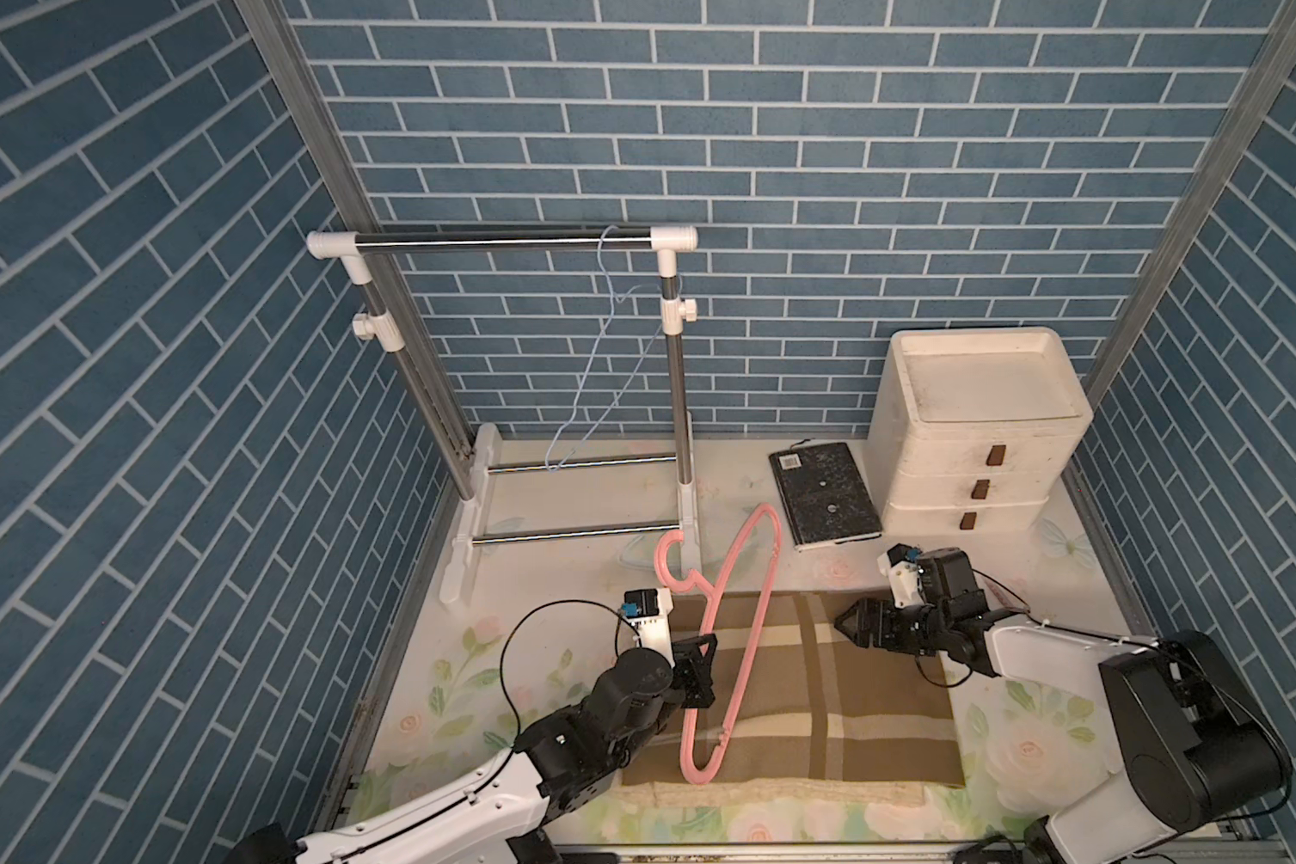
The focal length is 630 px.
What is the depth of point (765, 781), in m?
0.811
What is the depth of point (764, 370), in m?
1.151
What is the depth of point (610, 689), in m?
0.581
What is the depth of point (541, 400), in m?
1.200
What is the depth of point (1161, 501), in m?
0.998
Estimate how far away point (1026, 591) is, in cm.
102.2
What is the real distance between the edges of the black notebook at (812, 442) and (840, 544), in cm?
21.8
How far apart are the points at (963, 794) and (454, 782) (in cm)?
62.3
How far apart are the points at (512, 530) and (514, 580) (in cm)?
10.0
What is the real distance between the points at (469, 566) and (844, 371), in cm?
72.2
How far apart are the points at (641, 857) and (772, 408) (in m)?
0.775
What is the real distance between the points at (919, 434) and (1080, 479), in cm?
52.7
